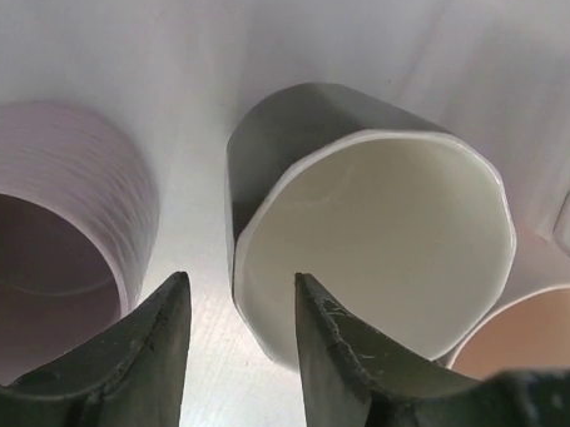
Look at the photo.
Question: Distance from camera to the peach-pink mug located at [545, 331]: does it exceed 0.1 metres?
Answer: yes

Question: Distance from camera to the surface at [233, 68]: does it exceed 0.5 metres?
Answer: no

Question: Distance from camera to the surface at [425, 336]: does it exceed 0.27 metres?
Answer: no

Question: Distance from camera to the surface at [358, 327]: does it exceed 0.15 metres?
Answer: no

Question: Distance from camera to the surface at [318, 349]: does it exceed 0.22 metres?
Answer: no

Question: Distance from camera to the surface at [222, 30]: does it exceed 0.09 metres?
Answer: yes

